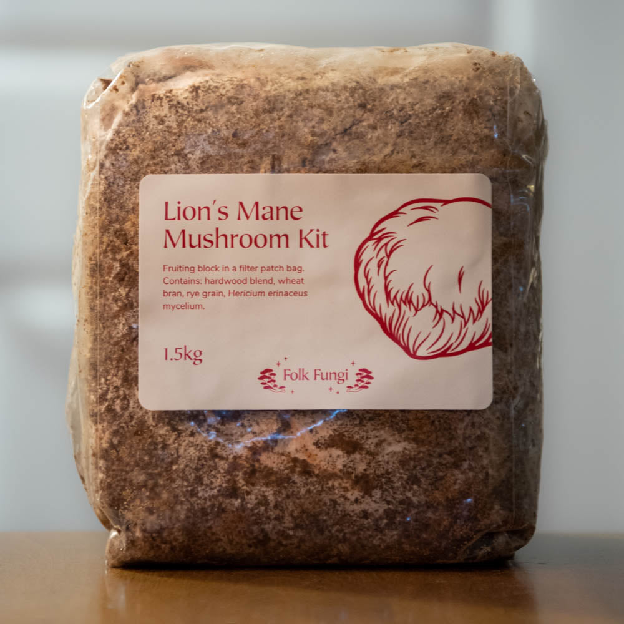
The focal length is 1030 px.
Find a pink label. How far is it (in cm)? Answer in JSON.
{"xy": [316, 291], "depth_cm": 38.1}
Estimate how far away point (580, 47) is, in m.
0.472
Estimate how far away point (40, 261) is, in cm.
46.8
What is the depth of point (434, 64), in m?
0.387
